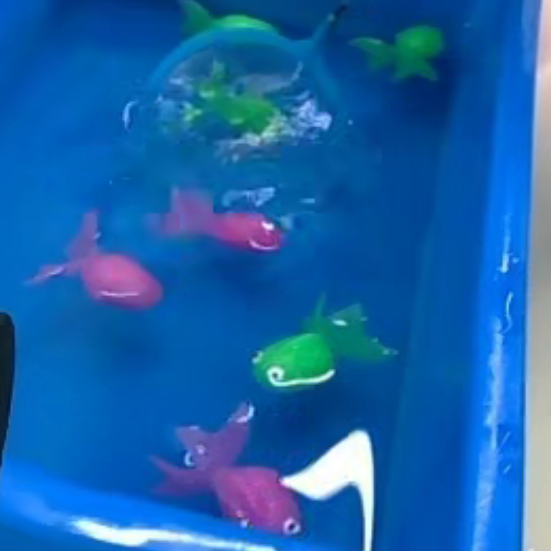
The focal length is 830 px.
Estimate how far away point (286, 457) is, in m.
0.208
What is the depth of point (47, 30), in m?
0.311
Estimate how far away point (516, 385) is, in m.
0.163
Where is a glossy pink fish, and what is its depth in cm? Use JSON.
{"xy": [239, 229], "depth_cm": 24.4}
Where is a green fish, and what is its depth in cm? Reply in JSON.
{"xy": [300, 362], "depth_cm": 21.5}
